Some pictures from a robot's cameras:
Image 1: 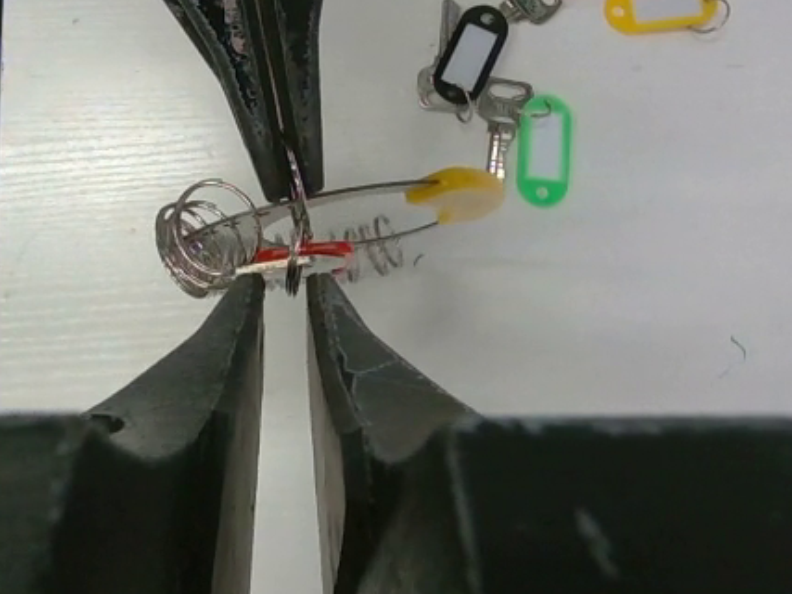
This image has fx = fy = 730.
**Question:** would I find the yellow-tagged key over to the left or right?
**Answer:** right

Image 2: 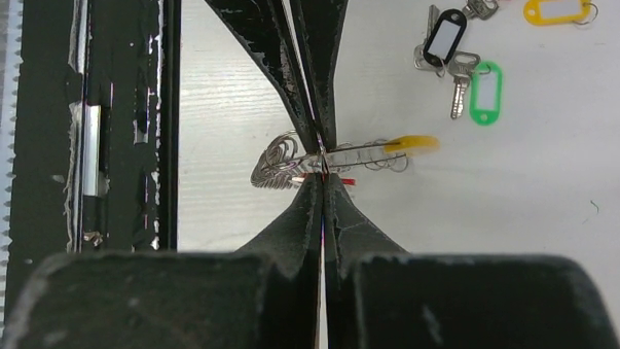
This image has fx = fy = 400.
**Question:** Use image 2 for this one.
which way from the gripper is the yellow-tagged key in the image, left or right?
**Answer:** right

